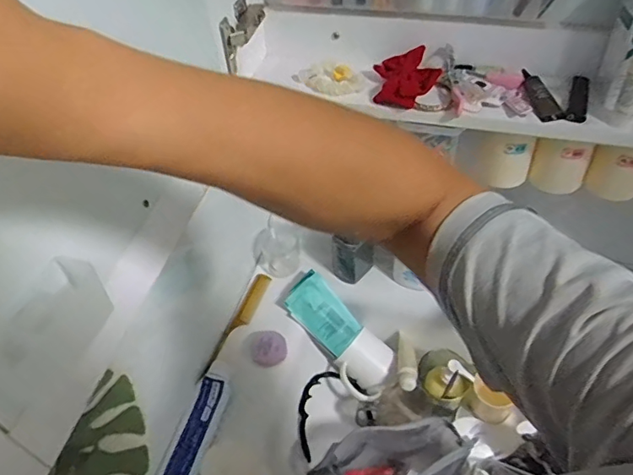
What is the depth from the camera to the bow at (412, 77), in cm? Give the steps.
Edges: (374, 71), (442, 71)
Actual size parallel to the image plane ≈ 7.9 cm
Apparent size = 442 - 374 = 68 px
Focal length ≈ 510 px
Distance = focal length * actual size / apparent size = 510 * 7.9 / 68 = 59.2 cm
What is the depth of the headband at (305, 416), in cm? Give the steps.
Edges: (354, 381), (302, 452)
Actual size parallel to the image plane ≈ 13.7 cm
Apparent size = sqrt((354 - 302)^2 + (452 - 381)^2) = 88 px
Distance = focal length * actual size / apparent size = 510 * 13.7 / 88 = 79.4 cm
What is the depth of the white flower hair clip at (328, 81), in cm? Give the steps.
Edges: (293, 75), (362, 89)
Actual size parallel to the image plane ≈ 8.4 cm
Apparent size = sqrt((362 - 293)^2 + (89 - 75)^2) = 70 px
Distance = focal length * actual size / apparent size = 510 * 8.4 / 70 = 61.2 cm
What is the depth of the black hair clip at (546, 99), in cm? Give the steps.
Edges: (522, 88), (589, 88)
Actual size parallel to the image plane ≈ 7.4 cm
Apparent size = 589 - 522 = 67 px
Distance = focal length * actual size / apparent size = 510 * 7.4 / 67 = 56.3 cm
